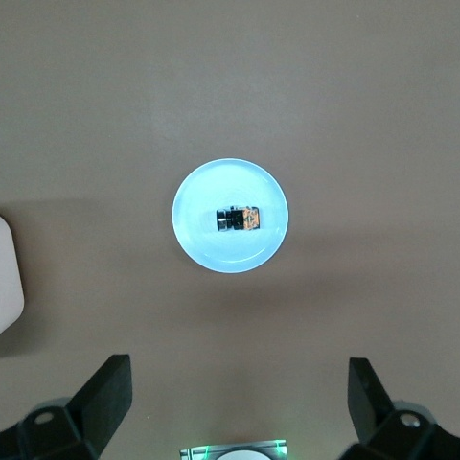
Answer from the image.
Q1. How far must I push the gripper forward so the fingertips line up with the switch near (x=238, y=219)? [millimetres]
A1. In the gripper's forward direction, the gap from the tips to the switch near (x=238, y=219) measures 434 mm.

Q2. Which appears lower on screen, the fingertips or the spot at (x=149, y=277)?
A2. In the picture, the fingertips appear lower than the spot at (x=149, y=277).

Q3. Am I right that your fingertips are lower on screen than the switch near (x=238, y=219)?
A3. Yes.

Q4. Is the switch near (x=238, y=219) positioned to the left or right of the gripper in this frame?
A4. With the gripper as reference, the switch near (x=238, y=219) sits to the left.

